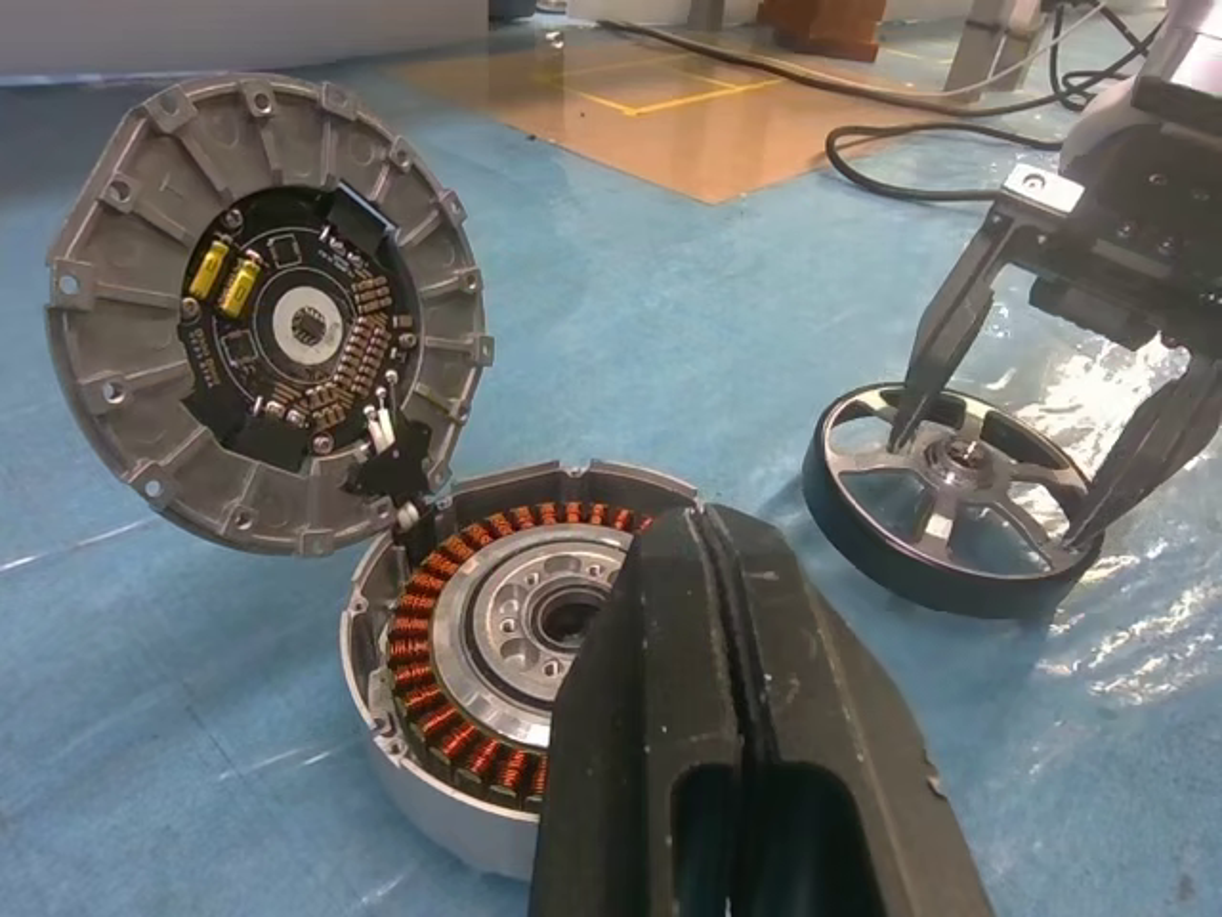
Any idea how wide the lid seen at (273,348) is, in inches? 3.4 inches
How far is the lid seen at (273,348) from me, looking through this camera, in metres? 0.146 metres
